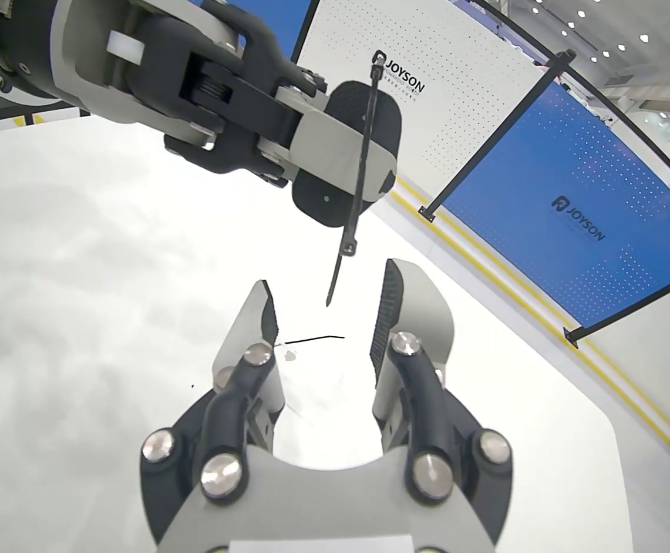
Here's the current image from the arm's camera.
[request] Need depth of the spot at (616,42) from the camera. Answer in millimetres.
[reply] Approximately 4962 millimetres.
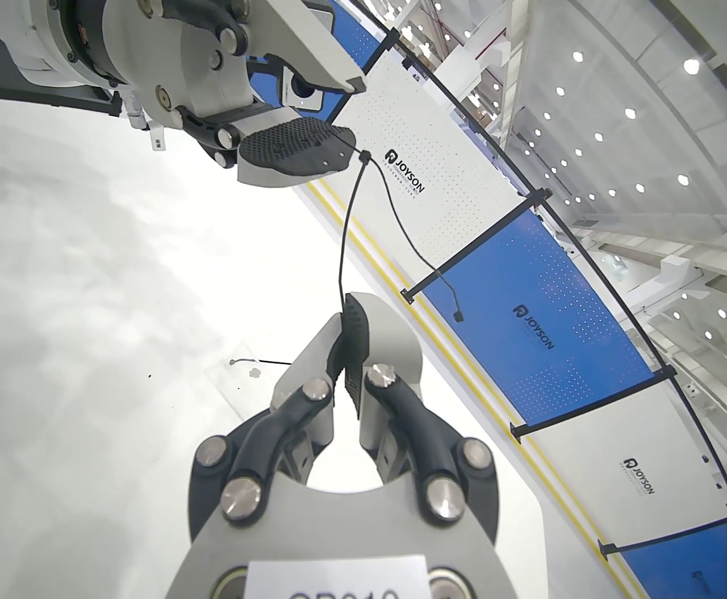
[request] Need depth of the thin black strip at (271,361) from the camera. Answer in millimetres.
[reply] Approximately 310 millimetres.
